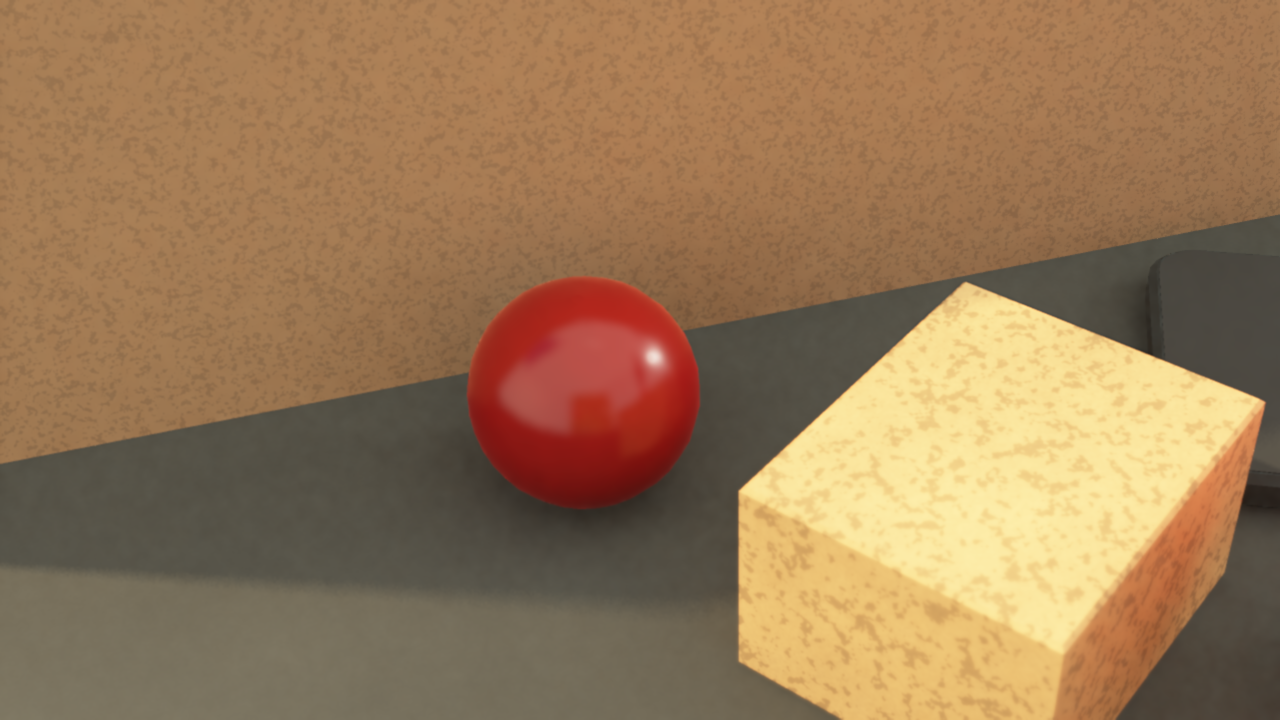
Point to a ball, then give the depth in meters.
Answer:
(583,392), 0.307 meters

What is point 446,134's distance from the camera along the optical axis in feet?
1.093

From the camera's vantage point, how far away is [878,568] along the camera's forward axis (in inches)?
10.51

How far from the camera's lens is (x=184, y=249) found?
333 mm

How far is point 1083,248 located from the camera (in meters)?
0.394

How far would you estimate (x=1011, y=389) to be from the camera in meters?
0.295

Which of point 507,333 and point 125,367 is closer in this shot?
point 507,333

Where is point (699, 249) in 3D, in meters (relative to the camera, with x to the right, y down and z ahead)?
(0.012, -0.023, 0.365)

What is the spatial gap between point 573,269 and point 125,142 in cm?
9.1

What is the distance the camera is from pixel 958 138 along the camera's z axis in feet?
1.200

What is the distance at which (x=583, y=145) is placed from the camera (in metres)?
0.343

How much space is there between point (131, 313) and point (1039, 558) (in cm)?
17.7

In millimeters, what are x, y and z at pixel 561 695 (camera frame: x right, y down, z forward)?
(-13, 57, 300)

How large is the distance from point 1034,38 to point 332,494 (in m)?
0.165

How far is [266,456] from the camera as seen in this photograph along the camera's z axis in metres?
0.350

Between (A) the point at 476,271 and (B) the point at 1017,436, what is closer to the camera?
(B) the point at 1017,436

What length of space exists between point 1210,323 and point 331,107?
0.588ft

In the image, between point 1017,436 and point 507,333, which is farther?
point 507,333
